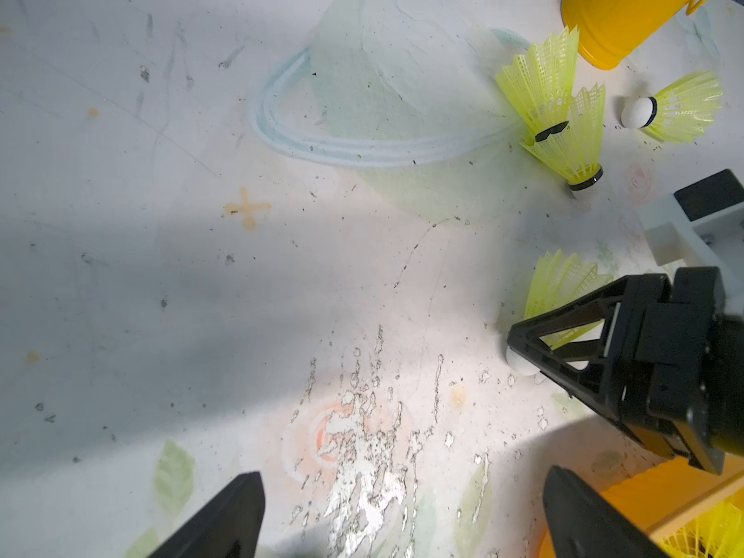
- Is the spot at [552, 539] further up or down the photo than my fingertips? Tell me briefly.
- The spot at [552, 539] is further down in the photo.
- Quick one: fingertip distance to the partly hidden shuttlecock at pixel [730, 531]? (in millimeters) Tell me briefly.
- About 311 mm from the partly hidden shuttlecock at pixel [730, 531].
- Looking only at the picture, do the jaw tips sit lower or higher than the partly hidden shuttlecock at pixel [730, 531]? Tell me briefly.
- In the picture, the jaw tips appear higher than the partly hidden shuttlecock at pixel [730, 531].
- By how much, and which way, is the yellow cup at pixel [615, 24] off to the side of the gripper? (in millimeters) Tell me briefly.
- Best guess: 201 mm to the right.
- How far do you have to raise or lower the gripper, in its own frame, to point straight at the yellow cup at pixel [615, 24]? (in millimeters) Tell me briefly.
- Target offset 171 mm up.
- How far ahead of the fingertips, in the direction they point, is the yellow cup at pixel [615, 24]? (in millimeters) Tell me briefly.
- 310 mm forward.
